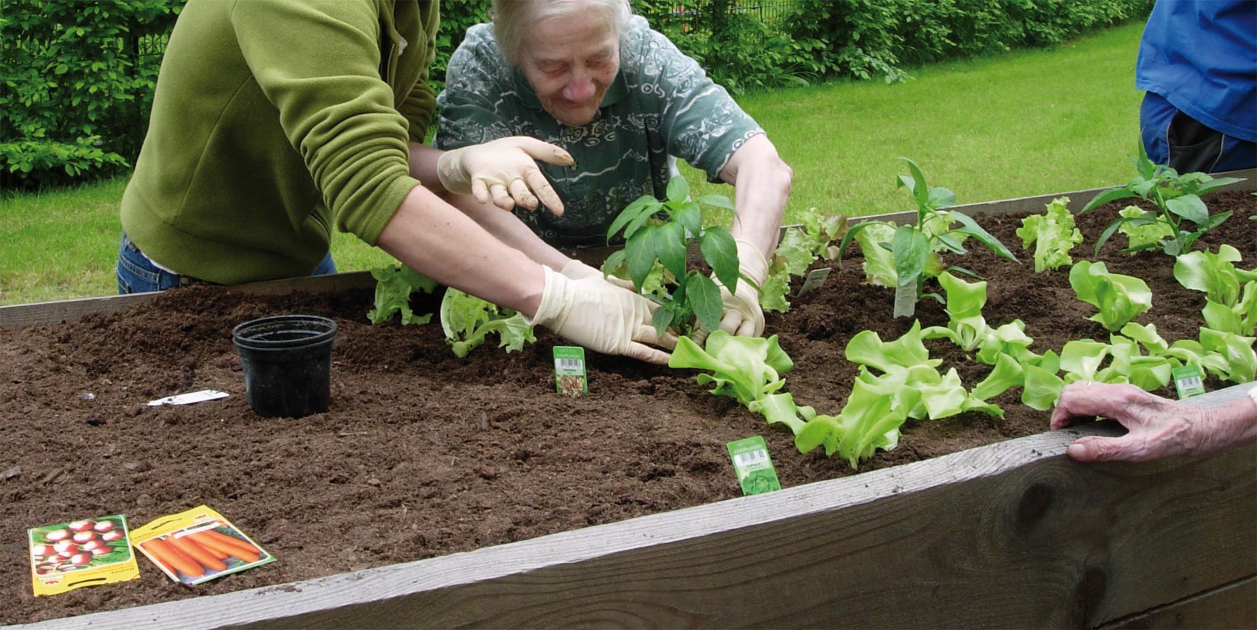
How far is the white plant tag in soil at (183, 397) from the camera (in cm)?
203.3
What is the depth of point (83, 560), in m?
1.41
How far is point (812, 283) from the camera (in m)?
2.68
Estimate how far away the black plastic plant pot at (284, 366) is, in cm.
191.1
